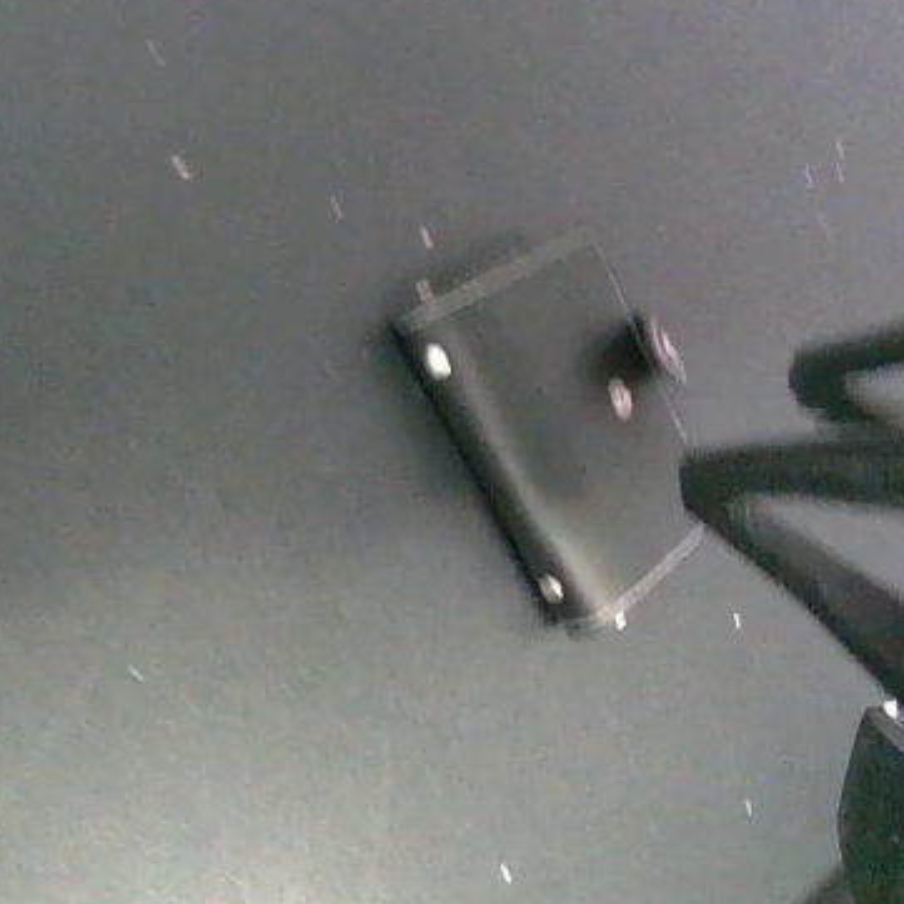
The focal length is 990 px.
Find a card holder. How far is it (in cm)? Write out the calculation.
Pixel: (549, 424)
Edges: (492, 269), (663, 575)
Size in pixels = √((663 − 492)² + (575 − 269)²) = 351 px
Physical size ≈ 10.5 cm
Distance from the camera = focal length × physical size / size in pixels = 990 × 10.5 / 351 = 29.6 cm
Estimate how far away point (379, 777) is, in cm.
24.3
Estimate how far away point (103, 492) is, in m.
0.220
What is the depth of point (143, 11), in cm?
25.5
